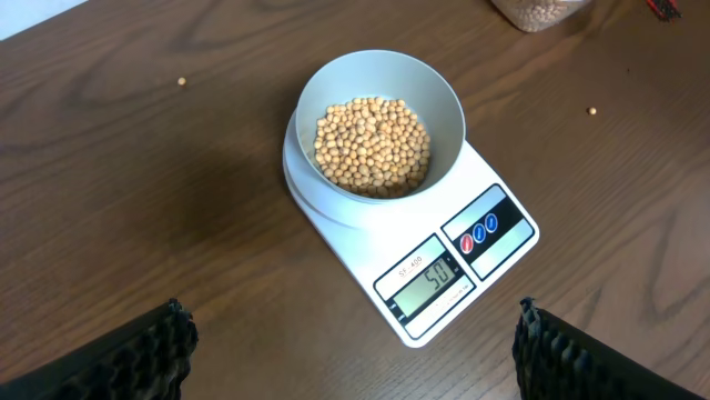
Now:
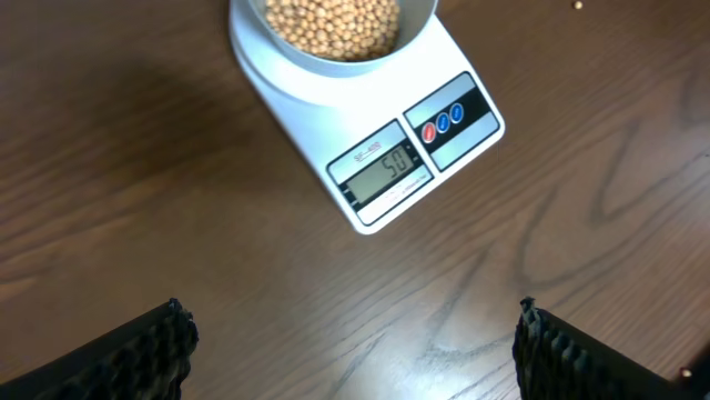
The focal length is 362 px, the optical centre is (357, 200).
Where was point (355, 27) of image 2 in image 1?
[392, 158]
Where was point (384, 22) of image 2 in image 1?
[417, 151]
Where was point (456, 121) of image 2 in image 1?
[491, 230]
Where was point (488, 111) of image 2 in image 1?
[521, 218]
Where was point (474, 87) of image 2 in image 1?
[505, 197]
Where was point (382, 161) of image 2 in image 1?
[424, 274]
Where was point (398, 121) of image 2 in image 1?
[437, 235]
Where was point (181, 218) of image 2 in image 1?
[240, 338]
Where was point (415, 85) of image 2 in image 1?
[449, 200]
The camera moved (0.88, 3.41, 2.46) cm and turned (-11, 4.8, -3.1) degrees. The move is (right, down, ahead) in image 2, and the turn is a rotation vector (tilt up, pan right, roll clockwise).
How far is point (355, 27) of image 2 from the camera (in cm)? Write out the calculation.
Same point in image 1: (392, 158)
Lens distortion: small
Without the rotation = (392, 158) rotated by (11, -4.8, 3.1) degrees = (367, 87)
Shift in y = 87 - 27 = 60 px
Pixels from centre = 87 - 200 = -113 px
Depth = (focal length * move down - pixels from centre * move ahead) / shift = (362 * 3.41 - (-113) * 2.46) / 60 = (1234.42 - (-277.98)) / 60 = 1512.4 / 60 = 25.2 cm
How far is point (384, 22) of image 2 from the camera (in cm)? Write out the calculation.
Same point in image 1: (417, 151)
Lens distortion: small
Without the rotation = (417, 151) rotated by (11, -4.8, 3.1) degrees = (393, 81)
Shift in y = 81 - 22 = 59 px
Pixels from centre = 81 - 200 = -119 px
Depth = (focal length * move down - pixels from centre * move ahead) / shift = (362 * 3.41 - (-119) * 2.46) / 59 = (1234.42 - (-292.74)) / 59 = 1527.16 / 59 = 25.9 cm
